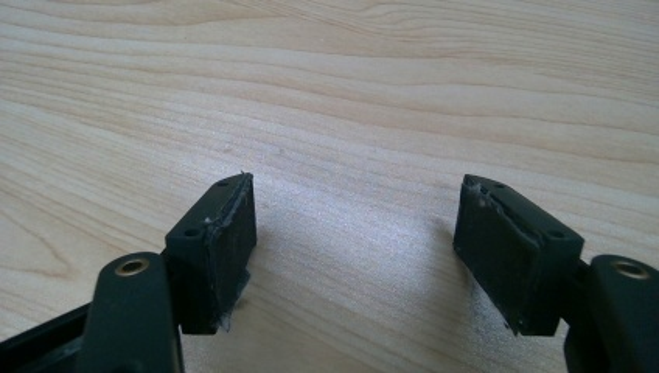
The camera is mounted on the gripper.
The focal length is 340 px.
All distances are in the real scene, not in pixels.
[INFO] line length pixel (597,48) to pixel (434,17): 7.2 centimetres
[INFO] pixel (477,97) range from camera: 13.3 centimetres
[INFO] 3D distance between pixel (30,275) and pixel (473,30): 19.0 centimetres
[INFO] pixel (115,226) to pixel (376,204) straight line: 8.4 centimetres
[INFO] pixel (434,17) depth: 15.7 centimetres
